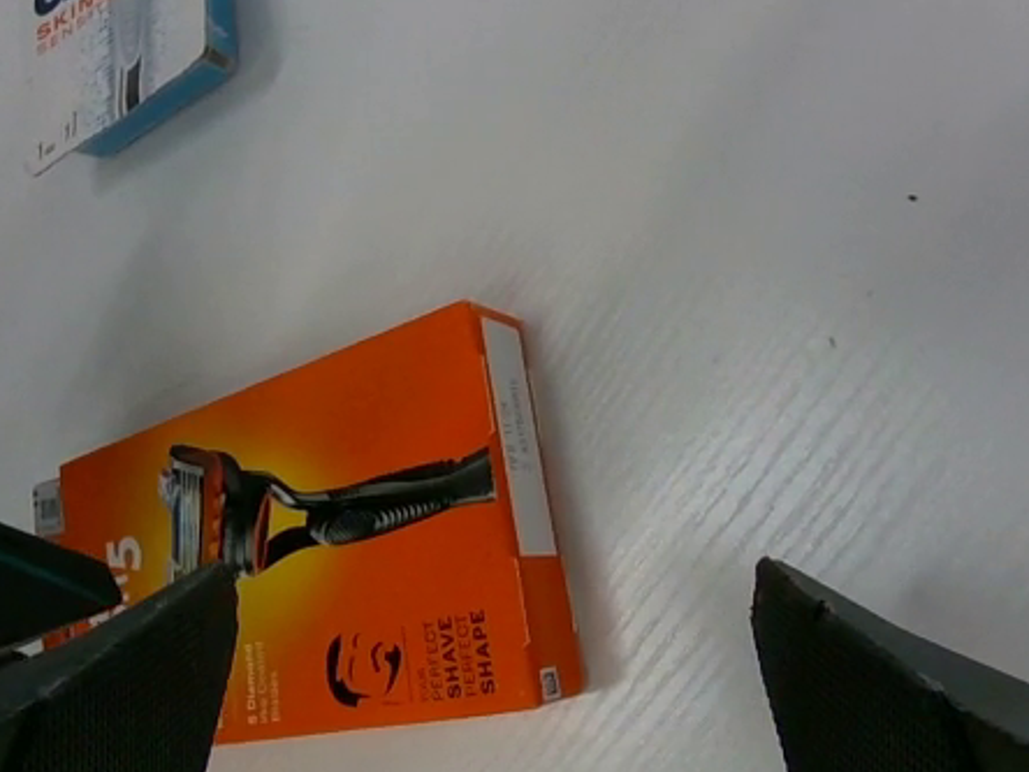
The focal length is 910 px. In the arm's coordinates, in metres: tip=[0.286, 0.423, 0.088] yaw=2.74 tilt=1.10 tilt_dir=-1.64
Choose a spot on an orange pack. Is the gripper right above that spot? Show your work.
Orange pack: at (369, 485)
Going straight down, the gripper lands at: (667, 584)
Gap right in the image ≈ -0.072 m
Gap up in the image ≈ 0.026 m
Image right, in the arm's axes = (cos(yaw), sin(yaw)) = (cos(2.74), sin(2.74)) = (-0.920, 0.391)
Image up, in the arm's axes = (-sin(yaw), cos(yaw)) = (-0.391, -0.920)
Move = gap right * image right + gap up * image up = -0.072 * (-0.920, 0.391) + 0.026 * (-0.391, -0.920) = (0.056, -0.052) m
New position = tip + move = (0.286, 0.423) + (0.056, -0.052) = (0.342, 0.371) m
Length of the move = sqrt(0.056^2 + (-0.052)^2) = 0.076 m
Lined up (within 0.02 m)? 0.076 >= 0.02, so no
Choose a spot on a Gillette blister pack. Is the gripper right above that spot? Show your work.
Gillette blister pack: at (130, 28)
Going straight down, the gripper lands at: (667, 584)
Gap right in the image ≈ -0.182 m
Gap up in the image ≈ 0.192 m
Image right, in the arm's axes = (cos(yaw), sin(yaw)) = (cos(2.74), sin(2.74)) = (-0.920, 0.391)
Image up, in the arm's axes = (-sin(yaw), cos(yaw)) = (-0.391, -0.920)
Move = gap right * image right + gap up * image up = -0.182 * (-0.920, 0.391) + 0.192 * (-0.391, -0.920) = (0.092, -0.248) m
New position = tip + move = (0.286, 0.423) + (0.092, -0.248) = (0.378, 0.175) m
Length of the move = sqrt(0.092^2 + (-0.248)^2) = 0.265 m
Lined up (within 0.02 m)? 0.265 >= 0.02, so no
